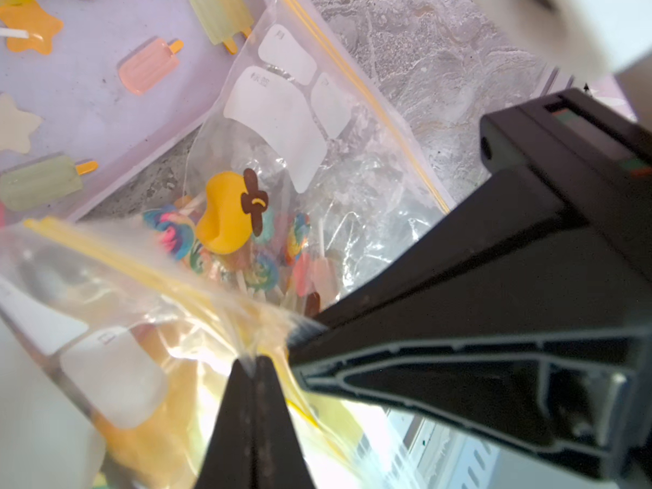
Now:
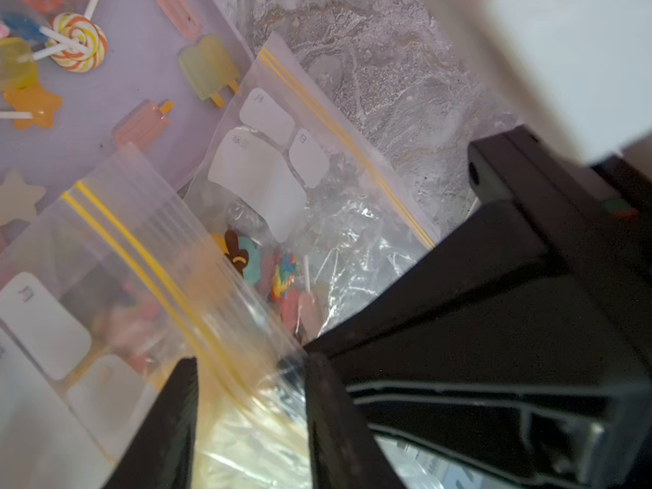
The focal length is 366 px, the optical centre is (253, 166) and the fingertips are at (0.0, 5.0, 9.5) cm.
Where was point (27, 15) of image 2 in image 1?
out of view
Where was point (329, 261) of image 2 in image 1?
[343, 227]
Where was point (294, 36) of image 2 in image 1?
out of view
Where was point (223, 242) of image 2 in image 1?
[242, 180]
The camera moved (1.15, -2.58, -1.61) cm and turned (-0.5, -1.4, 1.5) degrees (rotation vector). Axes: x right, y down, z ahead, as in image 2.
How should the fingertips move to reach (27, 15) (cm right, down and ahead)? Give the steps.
In image 1: out of view, so can't triangulate
Estimated depth ≈ 14.8 cm
Right of the camera ≈ -9.1 cm
Down from the camera ≈ -5.7 cm
Offset = (right, down, depth) − fingertips = (-9.1, -5.7, 14.8) − (0.0, 5.0, 9.5) = (-9.1, -10.7, 5.3) cm
If I closed now, would that point be between the fingertips? no
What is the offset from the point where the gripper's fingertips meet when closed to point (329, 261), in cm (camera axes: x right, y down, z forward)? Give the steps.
In image 1: (343, 227)
Lens distortion: small
Corrected for the turn = (343, 227) rotated by (0.5, 1.4, -1.5) degrees = (354, 222)
Shift in y = 222 − 261 = -39 px
Pixels from centre = 222 − 166 = 56 px
Depth = (focal length × move down − pixels from centre × move ahead) ÷ shift = (366 × (-2.58) − 56 × (-1.61)) ÷ (-39) = (-944.28 − (-90.16)) ÷ (-39) = -854.12 ÷ (-39) = 21.9 cm
Right of the camera ≈ 4.5 cm
Down from the camera ≈ 5.3 cm
Offset = (right, down, depth) − fingertips = (4.5, 5.3, 21.9) − (0.0, 5.0, 9.5) = (4.5, 0.3, 12.4) cm
If I closed now, would that point be between the fingertips? no
